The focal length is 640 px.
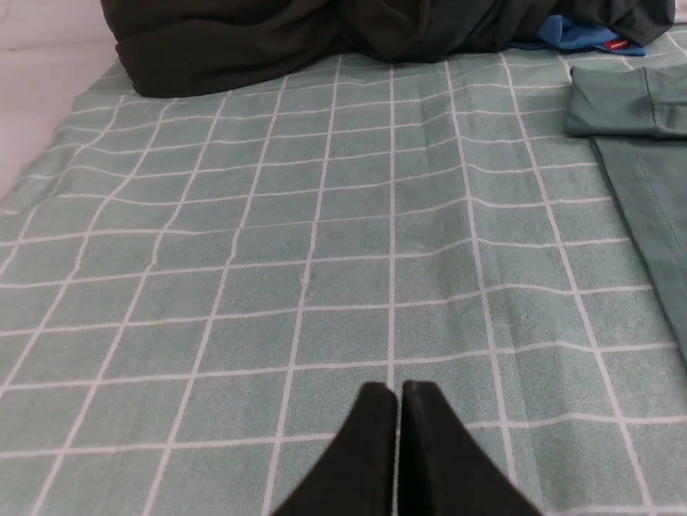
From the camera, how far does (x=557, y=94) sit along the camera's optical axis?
0.484 meters

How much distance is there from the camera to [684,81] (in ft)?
1.529

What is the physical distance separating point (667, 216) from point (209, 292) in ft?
0.841

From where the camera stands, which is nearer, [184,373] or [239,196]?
[184,373]

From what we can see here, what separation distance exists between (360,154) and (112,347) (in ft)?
0.697

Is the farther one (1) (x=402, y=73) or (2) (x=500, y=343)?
(1) (x=402, y=73)

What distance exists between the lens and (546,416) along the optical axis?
260mm

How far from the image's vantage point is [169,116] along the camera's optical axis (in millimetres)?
551

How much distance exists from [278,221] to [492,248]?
0.442 ft

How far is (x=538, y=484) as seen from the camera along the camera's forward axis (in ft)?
0.780

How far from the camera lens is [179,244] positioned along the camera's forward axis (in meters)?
0.400

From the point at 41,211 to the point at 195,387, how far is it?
0.720 ft

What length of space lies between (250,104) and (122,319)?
0.258 meters

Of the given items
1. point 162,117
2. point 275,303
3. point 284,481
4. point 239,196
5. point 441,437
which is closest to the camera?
point 441,437

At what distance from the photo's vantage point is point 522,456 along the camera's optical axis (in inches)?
9.77

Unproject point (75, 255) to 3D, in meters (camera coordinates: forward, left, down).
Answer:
(0.406, 0.162, -0.001)

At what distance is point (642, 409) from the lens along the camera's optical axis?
256 mm

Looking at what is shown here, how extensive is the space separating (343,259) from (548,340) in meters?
0.124

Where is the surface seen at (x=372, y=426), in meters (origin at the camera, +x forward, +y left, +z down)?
(0.096, -0.004, 0.025)

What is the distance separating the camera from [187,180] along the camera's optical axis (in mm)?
462

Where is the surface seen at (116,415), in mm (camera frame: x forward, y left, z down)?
(299, 102, 71)

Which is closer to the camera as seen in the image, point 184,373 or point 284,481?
point 284,481

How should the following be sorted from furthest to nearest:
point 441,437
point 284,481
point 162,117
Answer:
1. point 162,117
2. point 284,481
3. point 441,437
